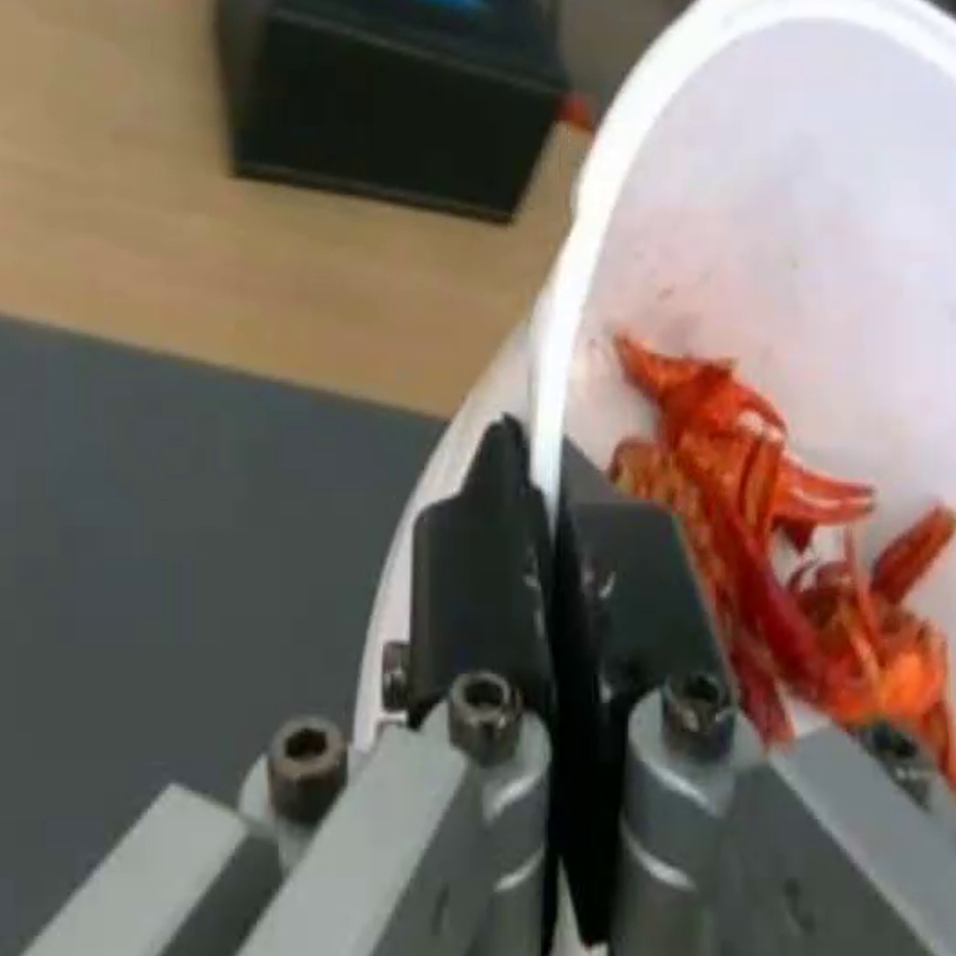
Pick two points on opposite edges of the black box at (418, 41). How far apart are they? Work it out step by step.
Real span ≈ 21.4 cm
Edge pixels: (217, 6), (561, 66)
Span in pixels = √((561 − 217)² + (66 − 6)²) = 349 px
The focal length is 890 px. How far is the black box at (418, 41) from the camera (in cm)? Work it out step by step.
Distance from the camera = focal length × real span ÷ span in pixels = 890 × 21.4 ÷ 349 = 54.6 cm
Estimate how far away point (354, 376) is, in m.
0.50
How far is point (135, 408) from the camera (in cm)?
43.3
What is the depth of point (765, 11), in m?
0.18
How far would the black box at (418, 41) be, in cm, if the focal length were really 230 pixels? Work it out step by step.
Distance from the camera = focal length × real span ÷ span in pixels = 230 × 21.4 ÷ 349 = 14.1 cm
